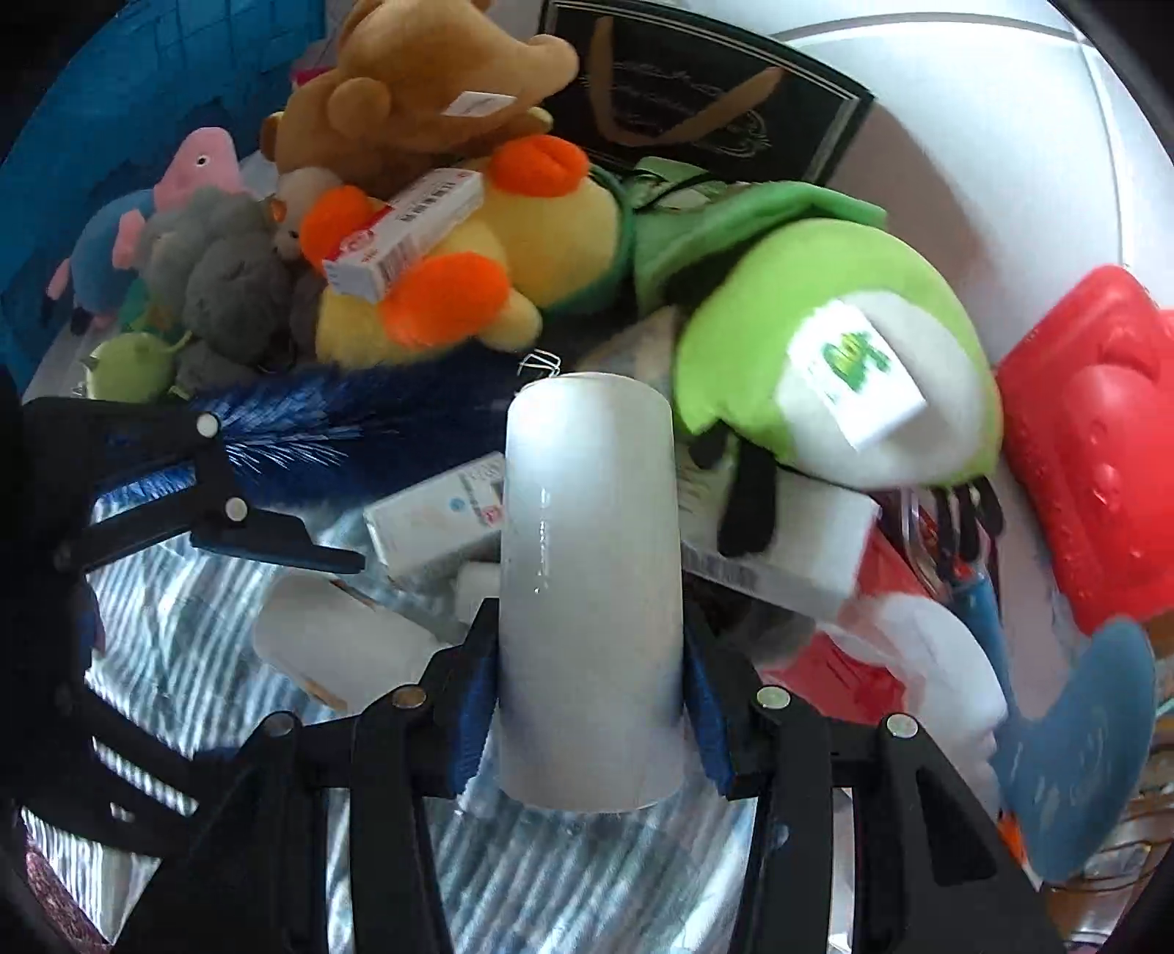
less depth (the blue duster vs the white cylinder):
The white cylinder
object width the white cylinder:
44 mm
